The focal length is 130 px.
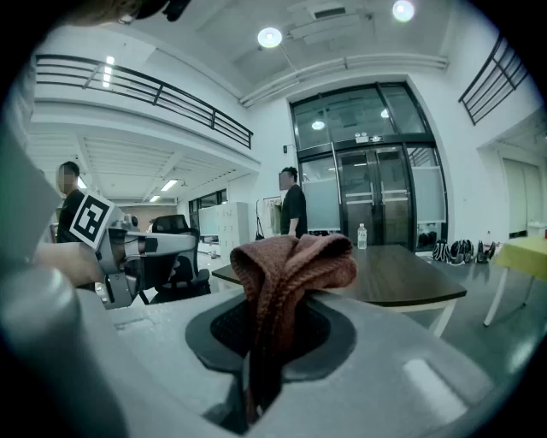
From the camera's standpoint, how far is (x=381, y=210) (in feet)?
7.50

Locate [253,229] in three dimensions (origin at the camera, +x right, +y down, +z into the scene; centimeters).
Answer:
(-60.0, 25.8, 353.4)

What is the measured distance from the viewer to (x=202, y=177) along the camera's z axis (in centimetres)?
382.3

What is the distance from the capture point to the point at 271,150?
10.318 ft

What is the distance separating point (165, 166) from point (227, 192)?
1.96m

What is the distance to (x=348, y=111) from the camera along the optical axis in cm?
242.6

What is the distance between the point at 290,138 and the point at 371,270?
10.768 ft

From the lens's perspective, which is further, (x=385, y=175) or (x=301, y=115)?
(x=301, y=115)

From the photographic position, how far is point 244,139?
312.4 cm

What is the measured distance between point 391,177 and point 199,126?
3.92 meters

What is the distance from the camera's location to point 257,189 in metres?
3.40

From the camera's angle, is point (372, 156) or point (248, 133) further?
point (248, 133)

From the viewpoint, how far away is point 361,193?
8.147ft

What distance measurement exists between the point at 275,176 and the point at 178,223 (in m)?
2.54

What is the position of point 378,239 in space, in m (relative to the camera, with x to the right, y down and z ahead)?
(2.236, 0.424, 2.358)

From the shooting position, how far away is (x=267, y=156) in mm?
3212
